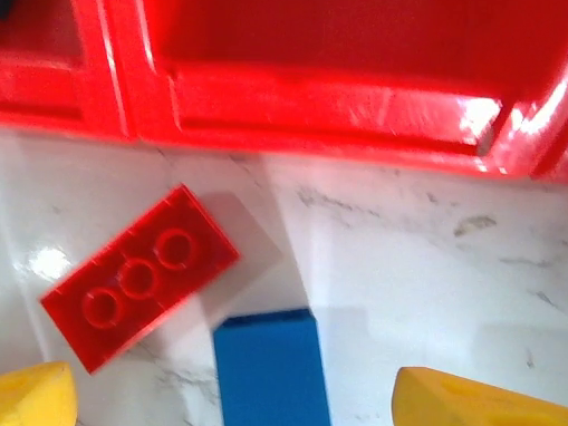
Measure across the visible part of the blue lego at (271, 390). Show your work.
Real span ≈ 3.0 cm
Edge pixels: (221, 397), (323, 384)
Span in the image = √((323 − 221)² + (397 − 384)²) = 103 px
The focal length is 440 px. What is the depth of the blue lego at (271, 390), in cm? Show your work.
Depth = focal length × real span / span in the image = 440 × 3.0 / 103 = 12.8 cm
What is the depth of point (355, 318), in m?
0.157
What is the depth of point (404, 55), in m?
0.160
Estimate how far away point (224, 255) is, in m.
0.142
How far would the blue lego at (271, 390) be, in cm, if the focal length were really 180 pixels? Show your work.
Depth = focal length × real span / span in the image = 180 × 3.0 / 103 = 5.2 cm
